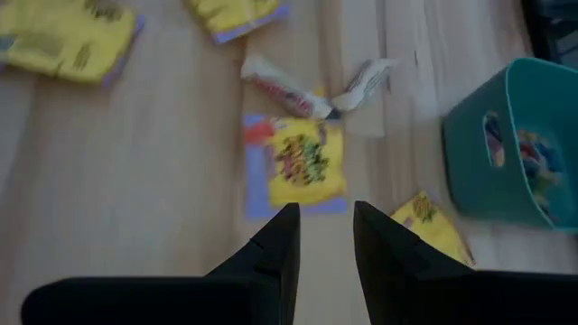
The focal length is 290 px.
If I drew a straight line from pixel x=229, y=245 to pixel x=480, y=173, how long would it be, in cm? Number only. 21.3
Which one's further back, pixel x=163, y=91 or pixel x=442, y=236? pixel x=442, y=236
Can you tell how far pixel x=142, y=269 is from the camera, in cm? Number only. 18.6
How far does pixel x=442, y=236 sit from pixel x=163, y=91, in cm? Number only. 25.8
Would you say pixel x=480, y=173 is behind pixel x=229, y=245, depth-wise, from the camera's view? (yes/no) Yes.
Depth of pixel x=241, y=187 from the viewer, in cm? Number only. 22.0
From the camera's point of view, is pixel x=58, y=187 more than 40 centimetres away? (yes/no) No.
Using depth, how far is pixel x=241, y=187 from pixel x=142, y=269, in cm? Number only. 8.4
